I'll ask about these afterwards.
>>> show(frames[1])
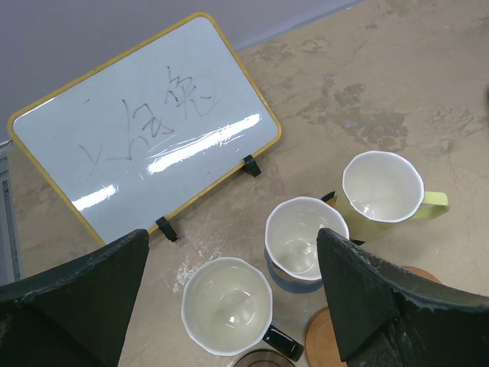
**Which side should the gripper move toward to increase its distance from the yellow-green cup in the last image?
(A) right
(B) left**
B

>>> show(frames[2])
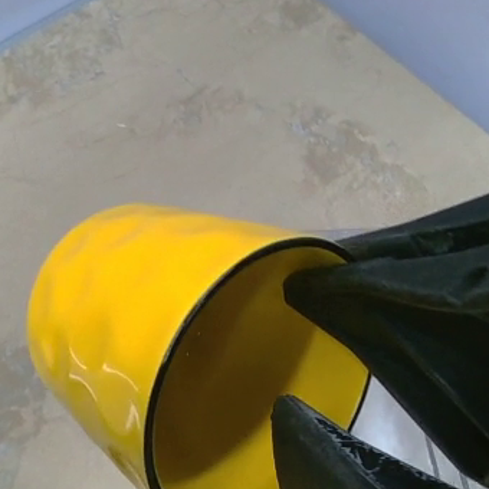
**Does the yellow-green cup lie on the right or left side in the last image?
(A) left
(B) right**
A

